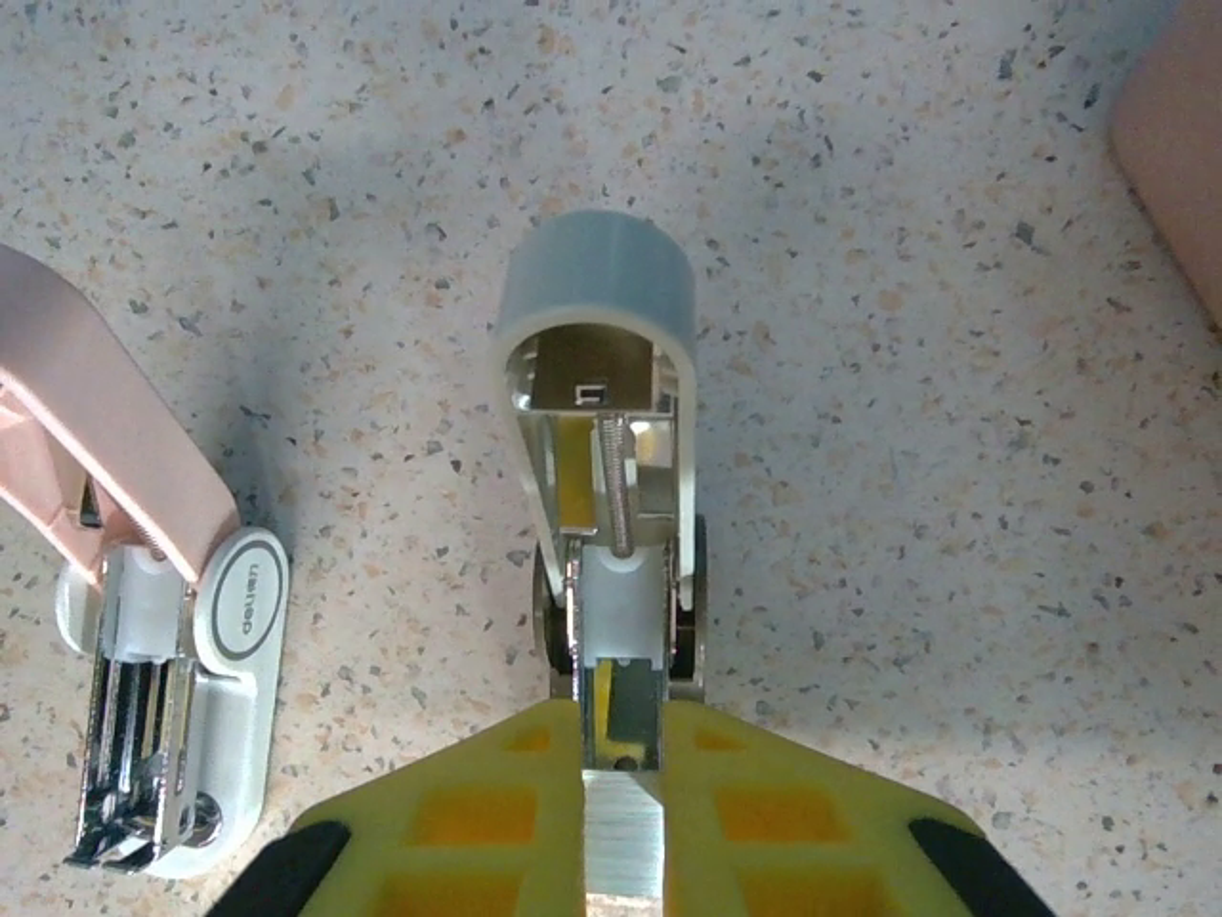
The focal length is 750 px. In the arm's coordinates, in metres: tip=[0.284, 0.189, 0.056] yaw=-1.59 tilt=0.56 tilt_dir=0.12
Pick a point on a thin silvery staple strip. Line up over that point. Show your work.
Thin silvery staple strip: pixel (621, 849)
Going straight down, the gripper lands at: (637, 702)
Offset right in the picture ≈ -0.004 m
Offset up in the picture ≈ -0.024 m
Picture right, in the arm's axes = (cos(yaw), sin(yaw)) = (cos(-1.59), sin(-1.59)) = (-0.019, -1.000)
Picture up, in the arm's axes = (-sin(yaw), cos(yaw)) = (1.000, -0.019)
Move = offset right × picture right + offset up × picture up = -0.004 × (-0.019, -1.000) + (-0.024) × (1.000, -0.019) = (-0.024, 0.004) m
New position = tip + move = (0.284, 0.189) + (-0.024, 0.004) = (0.260, 0.193) m
Length of the move = √((-0.024)² + 0.004²) = 0.024 m
Lined up before the move (within 0.02 m)? 0.024 ≥ 0.02, so no
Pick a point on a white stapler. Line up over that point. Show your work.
White stapler: pixel (231, 652)
Going straight down, the gripper lands at: (637, 702)
Offset right in the picture ≈ -0.070 m
Offset up in the picture ≈ 0.007 m
Picture right, in the arm's axes = (cos(yaw), sin(yaw)) = (cos(-1.59), sin(-1.59)) = (-0.019, -1.000)
Picture up, in the arm's axes = (-sin(yaw), cos(yaw)) = (1.000, -0.019)
Move = offset right × picture right + offset up × picture up = -0.070 × (-0.019, -1.000) + 0.007 × (1.000, -0.019) = (0.008, 0.070) m
New position = tip + move = (0.284, 0.189) + (0.008, 0.070) = (0.292, 0.259) m
Length of the move = √(0.008² + 0.070²) = 0.070 m
Lined up before the move (within 0.02 m)? 0.070 ≥ 0.02, so no
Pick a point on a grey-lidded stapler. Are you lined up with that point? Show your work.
Grey-lidded stapler: pixel (596, 287)
Going straight down, the gripper lands at: (637, 702)
Offset right in the picture ≈ -0.001 m
Offset up in the picture ≈ 0.051 m
Picture right, in the arm's axes = (cos(yaw), sin(yaw)) = (cos(-1.59), sin(-1.59)) = (-0.019, -1.000)
Picture up, in the arm's axes = (-sin(yaw), cos(yaw)) = (1.000, -0.019)
Move = offset right × picture right + offset up × picture up = -0.001 × (-0.019, -1.000) + 0.051 × (1.000, -0.019) = (0.051, 0.000) m
New position = tip + move = (0.284, 0.189) + (0.051, 0.000) = (0.335, 0.189) m
Length of the move = √(0.051² + 0.000²) = 0.051 m
Lined up (within 0.02 m)? 0.051 ≥ 0.02, so no
